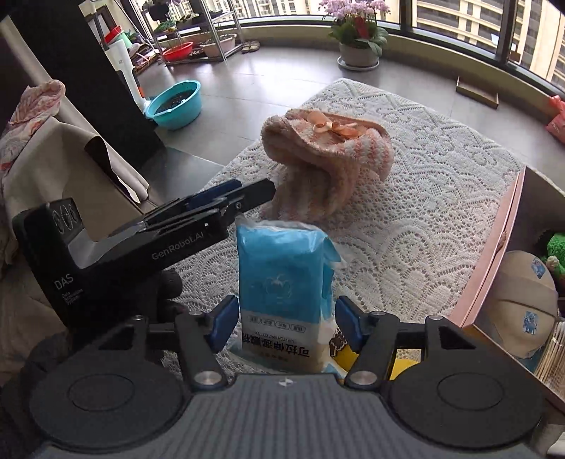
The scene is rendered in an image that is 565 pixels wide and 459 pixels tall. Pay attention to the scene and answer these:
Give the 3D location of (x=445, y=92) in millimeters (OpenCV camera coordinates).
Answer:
(941, -848, 1148)

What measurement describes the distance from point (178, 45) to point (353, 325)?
3227mm

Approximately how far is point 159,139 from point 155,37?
1.844 m

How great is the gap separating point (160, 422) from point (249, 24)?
8.532ft

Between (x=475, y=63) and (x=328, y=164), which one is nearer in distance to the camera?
(x=328, y=164)

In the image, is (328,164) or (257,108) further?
(257,108)

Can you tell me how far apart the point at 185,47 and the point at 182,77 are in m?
0.549

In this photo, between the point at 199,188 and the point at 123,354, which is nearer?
the point at 123,354

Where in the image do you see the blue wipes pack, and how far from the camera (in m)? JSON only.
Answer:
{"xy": [282, 282], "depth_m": 0.119}

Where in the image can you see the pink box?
(501, 247)

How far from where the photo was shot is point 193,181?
1.147m

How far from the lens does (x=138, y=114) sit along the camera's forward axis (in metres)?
1.115

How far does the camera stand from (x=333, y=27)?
1.231 meters

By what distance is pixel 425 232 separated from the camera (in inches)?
9.23

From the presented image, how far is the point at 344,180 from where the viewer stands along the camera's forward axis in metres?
0.262

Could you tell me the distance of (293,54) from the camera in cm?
162.4

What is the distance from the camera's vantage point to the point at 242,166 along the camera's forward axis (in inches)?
13.03

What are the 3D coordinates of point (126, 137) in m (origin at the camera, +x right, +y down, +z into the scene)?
(-0.821, -0.522, 1.121)

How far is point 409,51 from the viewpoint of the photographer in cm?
127.4
